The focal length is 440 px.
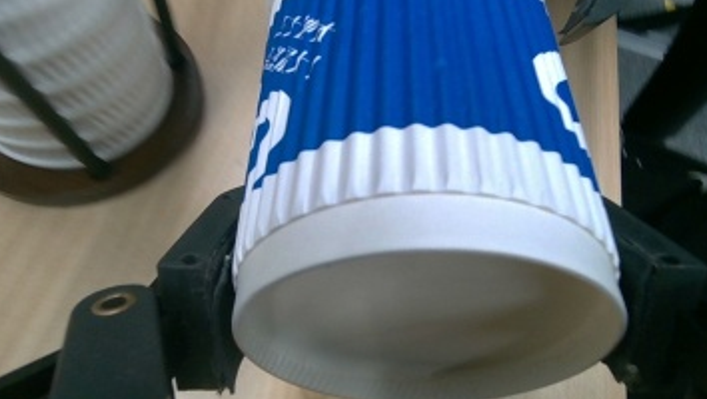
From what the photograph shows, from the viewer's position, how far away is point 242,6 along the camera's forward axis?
245 millimetres

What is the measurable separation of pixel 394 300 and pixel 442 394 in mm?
34

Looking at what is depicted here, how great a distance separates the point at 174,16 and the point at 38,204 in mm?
120

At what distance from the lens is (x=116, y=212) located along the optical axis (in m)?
0.188

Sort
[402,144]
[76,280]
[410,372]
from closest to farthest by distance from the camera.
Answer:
[402,144], [410,372], [76,280]

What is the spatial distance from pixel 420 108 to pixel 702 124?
54.10 inches

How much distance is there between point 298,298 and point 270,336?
0.012 m

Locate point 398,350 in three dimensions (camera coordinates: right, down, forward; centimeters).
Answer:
(0.9, 2.9, 8.3)

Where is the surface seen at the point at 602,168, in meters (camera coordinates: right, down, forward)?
(0.133, -0.017, 0.229)

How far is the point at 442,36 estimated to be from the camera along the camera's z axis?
0.222ft

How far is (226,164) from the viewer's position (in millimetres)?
203

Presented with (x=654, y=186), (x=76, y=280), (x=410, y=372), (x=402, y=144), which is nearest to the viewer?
(x=402, y=144)

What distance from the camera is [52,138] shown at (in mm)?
162

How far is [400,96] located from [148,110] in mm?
156

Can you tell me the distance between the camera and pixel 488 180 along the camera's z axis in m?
0.055

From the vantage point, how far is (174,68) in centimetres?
20.6

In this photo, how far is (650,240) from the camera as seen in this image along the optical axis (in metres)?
0.072

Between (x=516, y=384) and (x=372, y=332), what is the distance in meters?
0.032

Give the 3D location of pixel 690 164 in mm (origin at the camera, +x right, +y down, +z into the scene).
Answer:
(335, -35, 422)

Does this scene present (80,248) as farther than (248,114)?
No

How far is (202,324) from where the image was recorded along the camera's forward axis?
2.76 inches

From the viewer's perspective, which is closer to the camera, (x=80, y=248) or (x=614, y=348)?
(x=614, y=348)

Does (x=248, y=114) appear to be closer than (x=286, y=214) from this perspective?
No
